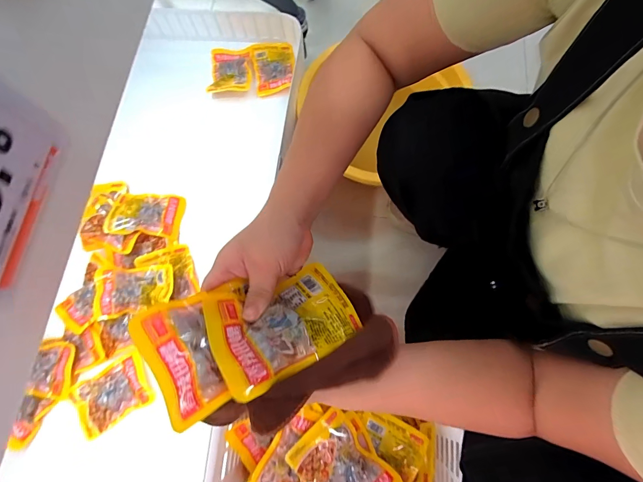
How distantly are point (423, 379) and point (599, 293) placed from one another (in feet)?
0.501

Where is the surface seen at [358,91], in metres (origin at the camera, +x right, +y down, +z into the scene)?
(0.035, -0.143, 0.317)

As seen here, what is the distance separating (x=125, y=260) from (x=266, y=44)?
481mm

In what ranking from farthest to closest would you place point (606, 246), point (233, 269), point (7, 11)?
point (233, 269), point (606, 246), point (7, 11)

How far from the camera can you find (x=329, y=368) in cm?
24.7

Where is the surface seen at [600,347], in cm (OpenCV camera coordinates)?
(19.2, 7.4, 23.0)

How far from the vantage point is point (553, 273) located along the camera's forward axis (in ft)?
0.796

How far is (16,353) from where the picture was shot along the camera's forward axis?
180 millimetres

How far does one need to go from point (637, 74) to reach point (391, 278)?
1.644 ft

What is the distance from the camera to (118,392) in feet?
1.608

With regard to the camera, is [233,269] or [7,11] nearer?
[7,11]

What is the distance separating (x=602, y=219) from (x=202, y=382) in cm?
27.9

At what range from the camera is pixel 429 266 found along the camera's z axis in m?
0.665

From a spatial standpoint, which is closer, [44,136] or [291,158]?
[44,136]

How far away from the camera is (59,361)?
0.503 meters

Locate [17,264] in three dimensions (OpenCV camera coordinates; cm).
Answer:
(-16.0, 1.2, 17.6)

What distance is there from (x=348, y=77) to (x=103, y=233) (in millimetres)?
473

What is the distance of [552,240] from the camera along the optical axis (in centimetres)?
24.2

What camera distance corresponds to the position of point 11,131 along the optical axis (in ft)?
0.532

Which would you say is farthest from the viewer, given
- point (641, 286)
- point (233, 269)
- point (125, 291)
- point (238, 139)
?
point (238, 139)

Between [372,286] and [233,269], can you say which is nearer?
[233,269]

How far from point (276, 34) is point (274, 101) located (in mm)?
134

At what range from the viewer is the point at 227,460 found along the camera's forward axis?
413 mm
